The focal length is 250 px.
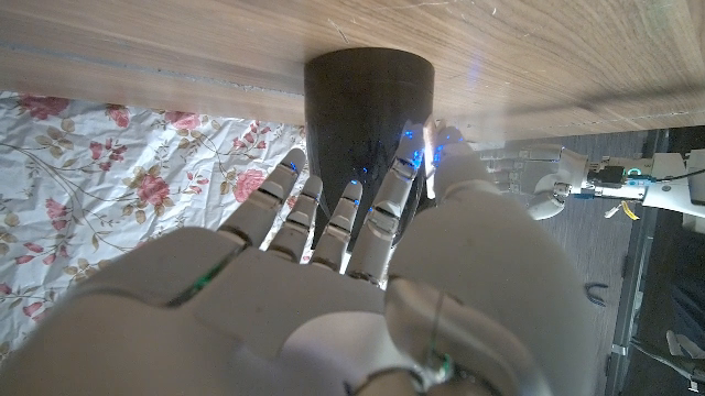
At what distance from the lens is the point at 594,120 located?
51.9 cm

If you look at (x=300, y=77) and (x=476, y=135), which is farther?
(x=476, y=135)

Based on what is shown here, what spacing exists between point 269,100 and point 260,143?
0.222 meters

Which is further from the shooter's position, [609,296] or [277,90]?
[609,296]

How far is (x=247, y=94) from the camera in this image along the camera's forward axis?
1.251ft

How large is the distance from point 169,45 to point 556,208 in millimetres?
587

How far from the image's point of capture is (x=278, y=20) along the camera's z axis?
0.629ft

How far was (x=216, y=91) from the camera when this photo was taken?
374mm

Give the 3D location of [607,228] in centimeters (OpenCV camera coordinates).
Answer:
(158.3, 12.6, 155.6)

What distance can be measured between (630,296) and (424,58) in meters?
2.155

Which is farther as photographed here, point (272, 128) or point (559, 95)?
point (272, 128)

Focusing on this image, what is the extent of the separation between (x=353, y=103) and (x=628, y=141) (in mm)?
1952

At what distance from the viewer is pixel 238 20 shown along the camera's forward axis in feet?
0.632

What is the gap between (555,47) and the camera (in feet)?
0.744

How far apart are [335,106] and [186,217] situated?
1.597 feet

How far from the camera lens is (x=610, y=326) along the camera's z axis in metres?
1.594

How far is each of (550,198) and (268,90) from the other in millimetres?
502

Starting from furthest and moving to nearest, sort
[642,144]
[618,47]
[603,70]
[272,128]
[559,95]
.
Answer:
[642,144] → [272,128] → [559,95] → [603,70] → [618,47]

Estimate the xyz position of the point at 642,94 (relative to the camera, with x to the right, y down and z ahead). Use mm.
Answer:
(407, -148, 351)

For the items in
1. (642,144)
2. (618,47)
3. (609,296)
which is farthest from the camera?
(609,296)

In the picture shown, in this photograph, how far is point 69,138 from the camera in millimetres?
449

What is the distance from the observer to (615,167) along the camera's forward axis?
364 mm

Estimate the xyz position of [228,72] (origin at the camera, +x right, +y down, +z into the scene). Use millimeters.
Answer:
(-154, -150, 297)
